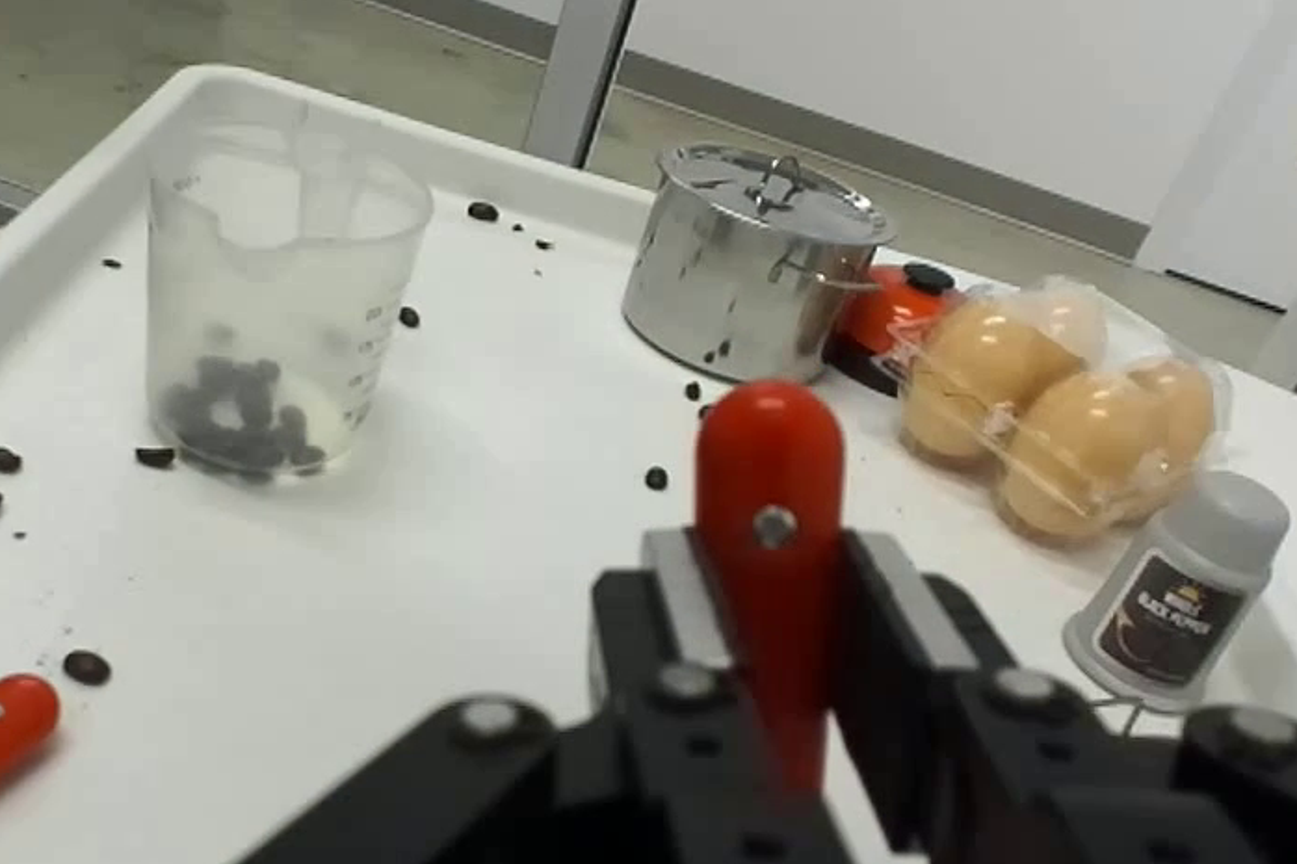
| the grey-capped pepper shaker tip-to-tip length | 7.7cm |
| depth order the spoon vs the grey-capped pepper shaker - farther | the grey-capped pepper shaker |
| the grey-capped pepper shaker at pixel x=1186, y=599 to the spoon at pixel x=770, y=549 dist | 30.2cm |
